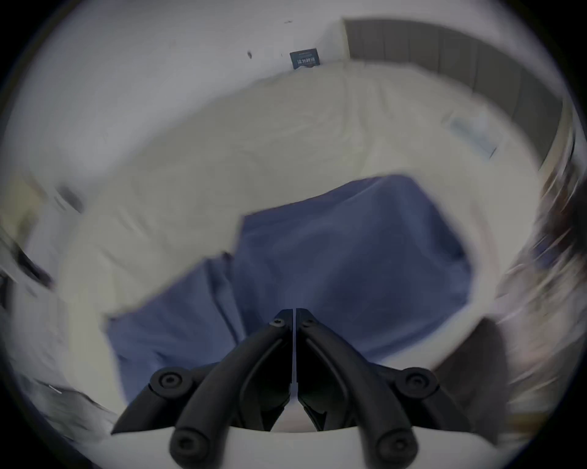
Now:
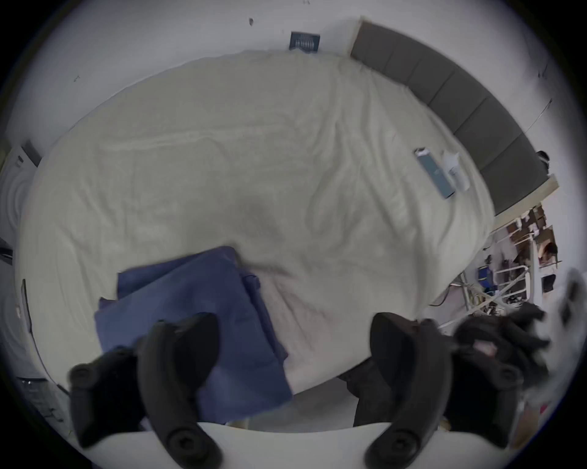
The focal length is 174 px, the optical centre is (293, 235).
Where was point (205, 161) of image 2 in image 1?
[237, 165]
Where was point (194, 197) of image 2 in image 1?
[232, 198]
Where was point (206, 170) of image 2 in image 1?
[240, 172]
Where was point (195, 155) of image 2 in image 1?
[227, 162]
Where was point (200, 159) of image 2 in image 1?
[232, 165]
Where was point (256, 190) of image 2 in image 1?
[293, 182]
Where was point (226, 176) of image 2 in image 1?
[261, 174]
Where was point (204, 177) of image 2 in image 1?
[239, 179]
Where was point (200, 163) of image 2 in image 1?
[233, 168]
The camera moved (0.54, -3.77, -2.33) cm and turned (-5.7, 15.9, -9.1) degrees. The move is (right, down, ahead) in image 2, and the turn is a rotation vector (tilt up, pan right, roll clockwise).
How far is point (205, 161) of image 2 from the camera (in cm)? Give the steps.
Match in image 1: (237, 165)
Lens distortion: too large to triangulate
Depth by eye ≈ 23.8 cm
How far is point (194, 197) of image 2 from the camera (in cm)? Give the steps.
Match in image 1: (232, 198)
Lens distortion: too large to triangulate
Depth by eye ≈ 21.6 cm
